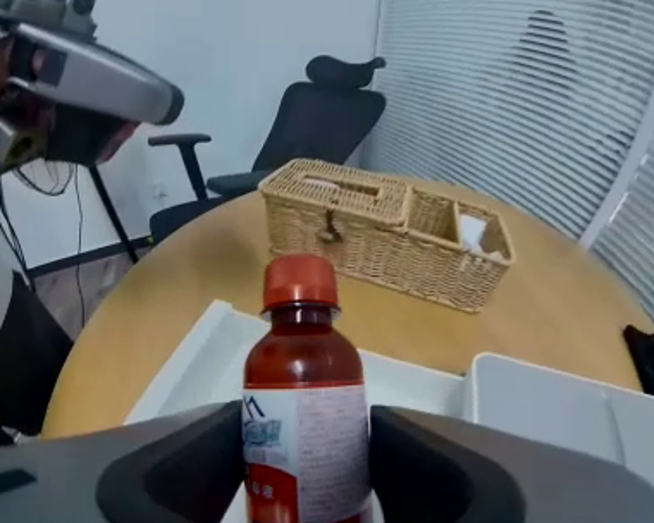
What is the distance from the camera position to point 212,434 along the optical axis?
0.065 m

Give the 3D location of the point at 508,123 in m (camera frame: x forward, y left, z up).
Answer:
(0.575, -0.485, 0.370)

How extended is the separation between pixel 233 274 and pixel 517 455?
0.317 metres

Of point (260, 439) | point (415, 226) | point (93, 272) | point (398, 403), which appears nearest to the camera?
point (260, 439)

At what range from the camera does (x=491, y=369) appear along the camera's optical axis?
0.533ft

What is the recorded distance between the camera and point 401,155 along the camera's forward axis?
3.279 ft

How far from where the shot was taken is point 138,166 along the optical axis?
956mm

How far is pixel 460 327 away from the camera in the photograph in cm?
28.5

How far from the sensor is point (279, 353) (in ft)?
0.272

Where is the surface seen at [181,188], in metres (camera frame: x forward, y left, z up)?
(1.087, 0.673, 0.346)

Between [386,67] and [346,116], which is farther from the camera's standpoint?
[386,67]

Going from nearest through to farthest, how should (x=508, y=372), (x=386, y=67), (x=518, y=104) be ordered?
1. (x=508, y=372)
2. (x=518, y=104)
3. (x=386, y=67)

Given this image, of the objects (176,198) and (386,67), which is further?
(176,198)

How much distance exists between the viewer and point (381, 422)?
0.079m

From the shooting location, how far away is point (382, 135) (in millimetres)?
1078

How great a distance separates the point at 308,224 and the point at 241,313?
0.475 feet

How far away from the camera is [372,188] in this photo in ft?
1.065

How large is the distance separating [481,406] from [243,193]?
1.709 feet

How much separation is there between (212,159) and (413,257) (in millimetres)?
1081

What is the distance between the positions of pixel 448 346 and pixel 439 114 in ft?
2.686

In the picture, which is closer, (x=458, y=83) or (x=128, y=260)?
(x=458, y=83)

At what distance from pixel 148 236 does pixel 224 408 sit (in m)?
1.420

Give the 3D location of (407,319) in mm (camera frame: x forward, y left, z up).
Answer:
(290, -93, -66)
